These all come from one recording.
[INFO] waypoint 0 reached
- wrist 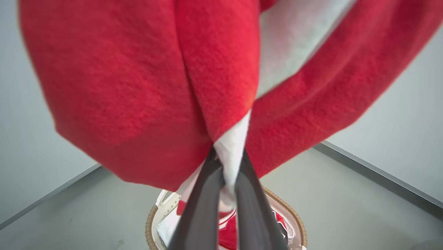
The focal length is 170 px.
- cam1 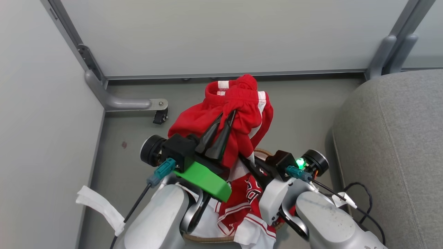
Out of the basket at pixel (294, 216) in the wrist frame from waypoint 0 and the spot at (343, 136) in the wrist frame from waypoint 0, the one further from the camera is the spot at (343, 136) in the wrist frame from waypoint 0.
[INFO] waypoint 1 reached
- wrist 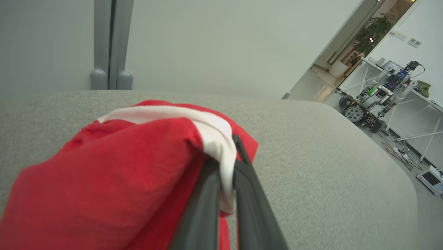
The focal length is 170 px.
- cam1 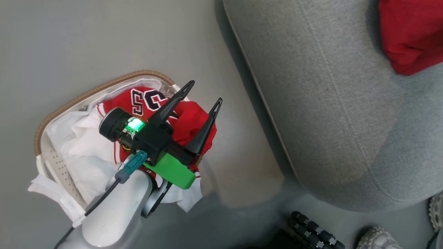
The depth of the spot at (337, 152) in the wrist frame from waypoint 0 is 57.6 centimetres.
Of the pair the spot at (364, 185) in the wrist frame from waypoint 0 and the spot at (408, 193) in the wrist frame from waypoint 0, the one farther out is the spot at (364, 185) in the wrist frame from waypoint 0.
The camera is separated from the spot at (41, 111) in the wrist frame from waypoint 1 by 19.1 centimetres.
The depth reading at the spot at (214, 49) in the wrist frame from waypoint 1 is 60.0 centimetres.
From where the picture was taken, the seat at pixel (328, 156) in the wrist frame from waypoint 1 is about 37.1 centimetres away.
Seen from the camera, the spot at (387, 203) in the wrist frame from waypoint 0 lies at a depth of 52.1 centimetres.
